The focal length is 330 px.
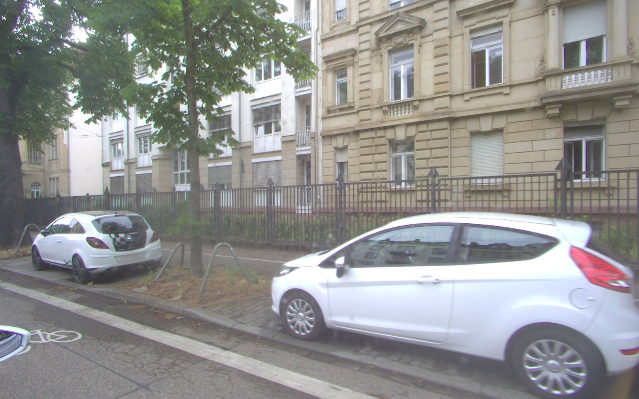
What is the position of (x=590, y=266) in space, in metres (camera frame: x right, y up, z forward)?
(2.16, -0.47, 2.60)

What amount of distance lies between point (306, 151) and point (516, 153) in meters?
9.35

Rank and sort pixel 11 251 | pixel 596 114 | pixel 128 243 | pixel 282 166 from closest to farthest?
pixel 128 243 < pixel 11 251 < pixel 596 114 < pixel 282 166

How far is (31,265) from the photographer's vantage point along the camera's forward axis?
8.92 m

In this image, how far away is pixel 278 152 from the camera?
17.8 m

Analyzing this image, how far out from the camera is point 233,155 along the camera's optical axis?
64.4 ft

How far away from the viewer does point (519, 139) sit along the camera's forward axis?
1195 cm

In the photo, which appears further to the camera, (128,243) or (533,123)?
(533,123)

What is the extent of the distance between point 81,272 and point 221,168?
45.3 feet

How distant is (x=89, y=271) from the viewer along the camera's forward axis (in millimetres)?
6788

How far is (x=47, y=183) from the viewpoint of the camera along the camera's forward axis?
33.9 m

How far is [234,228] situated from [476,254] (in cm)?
942

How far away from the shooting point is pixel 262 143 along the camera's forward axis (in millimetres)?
18700

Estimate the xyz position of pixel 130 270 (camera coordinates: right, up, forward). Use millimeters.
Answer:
(-4674, -1536, 8062)

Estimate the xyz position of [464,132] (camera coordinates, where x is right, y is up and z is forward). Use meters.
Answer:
(5.72, 2.77, 12.92)

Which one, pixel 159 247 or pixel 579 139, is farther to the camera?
pixel 579 139

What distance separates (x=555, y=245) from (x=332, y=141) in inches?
546

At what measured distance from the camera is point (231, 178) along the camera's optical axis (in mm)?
19822

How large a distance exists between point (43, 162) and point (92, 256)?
3748cm

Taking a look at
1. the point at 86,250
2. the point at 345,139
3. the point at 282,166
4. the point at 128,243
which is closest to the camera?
the point at 86,250

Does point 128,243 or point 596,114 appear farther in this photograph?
point 596,114

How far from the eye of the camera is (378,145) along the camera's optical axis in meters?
14.6

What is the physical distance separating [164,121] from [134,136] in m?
22.8
